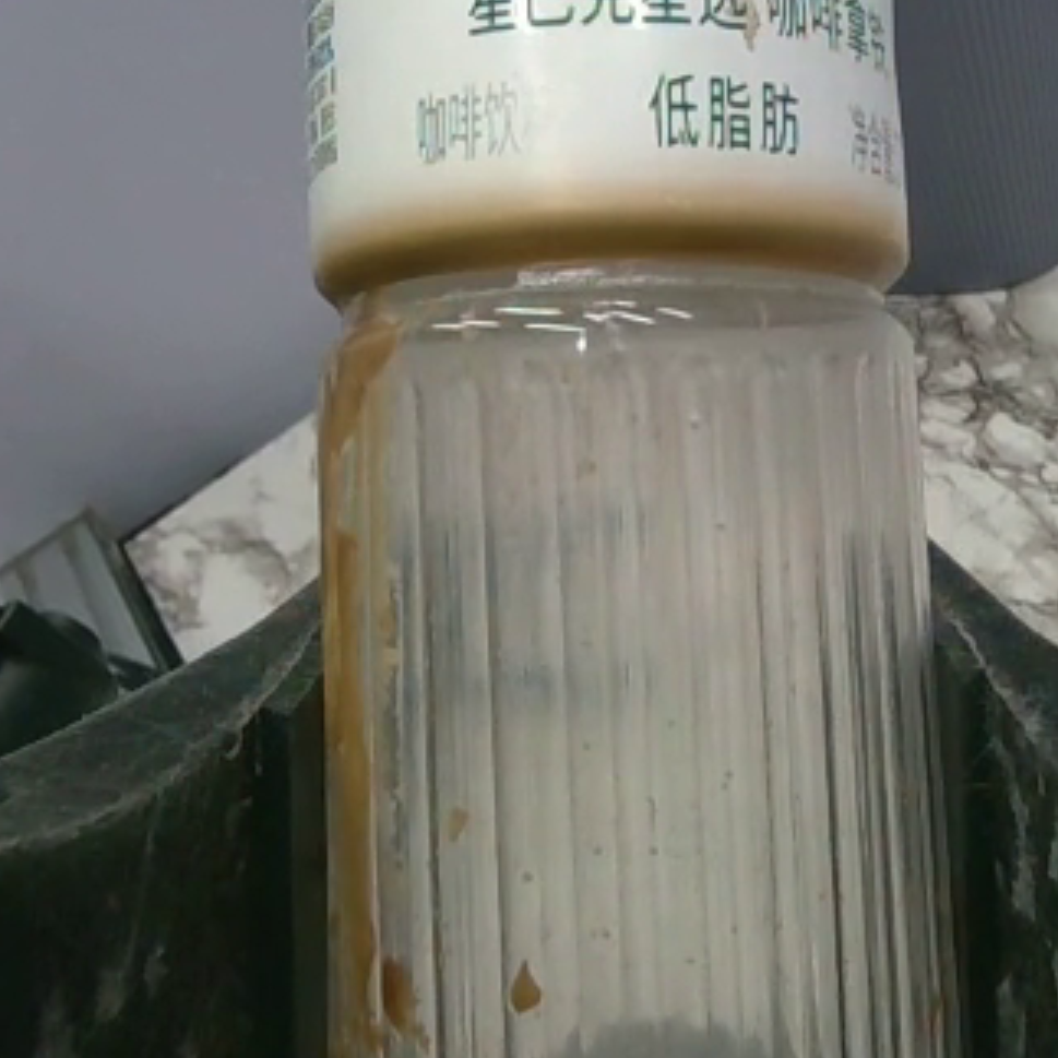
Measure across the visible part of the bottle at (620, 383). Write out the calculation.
True span ≈ 4.6 cm
Endpoints: (325, 391), (911, 376)
Span in pixels = sqrt((911 - 325)^2 + (391 - 376)^2) = 586 px
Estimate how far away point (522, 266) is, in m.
0.09
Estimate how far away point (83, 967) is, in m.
0.07
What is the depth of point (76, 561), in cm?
77.1
